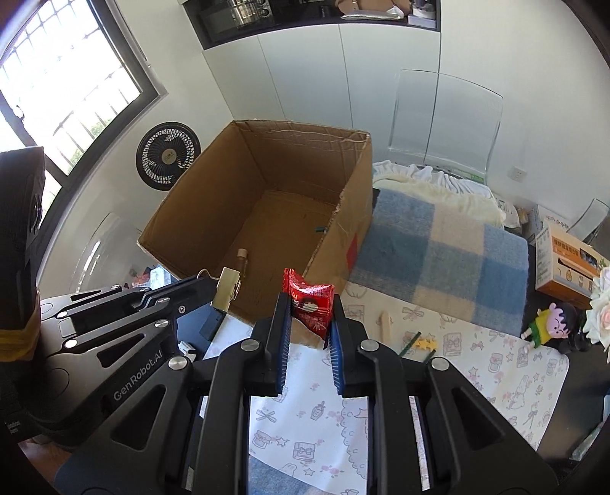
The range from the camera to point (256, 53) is 93.9 centimeters.
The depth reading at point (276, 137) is 38.8 centimeters.
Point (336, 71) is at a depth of 91.6 centimeters.
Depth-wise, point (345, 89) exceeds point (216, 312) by 54.6 centimeters.
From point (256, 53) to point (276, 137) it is 100.5 centimeters.
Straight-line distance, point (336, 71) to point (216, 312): 112.5 centimeters.
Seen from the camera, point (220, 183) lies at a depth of 41.1 centimeters.
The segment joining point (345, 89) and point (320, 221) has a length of 90.1 centimeters.
